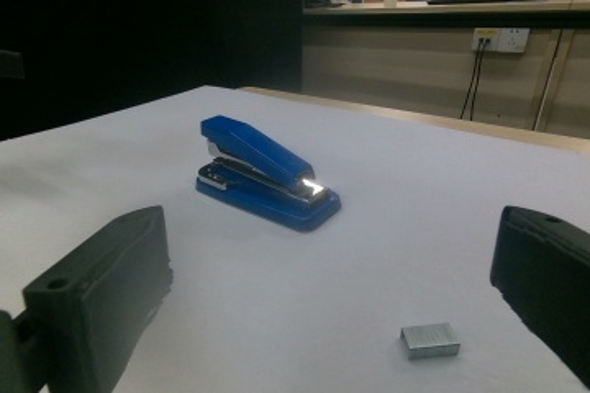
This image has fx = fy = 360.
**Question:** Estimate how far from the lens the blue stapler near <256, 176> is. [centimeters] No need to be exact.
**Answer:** around 29 centimeters

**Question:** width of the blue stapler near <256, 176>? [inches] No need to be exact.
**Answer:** around 2 inches

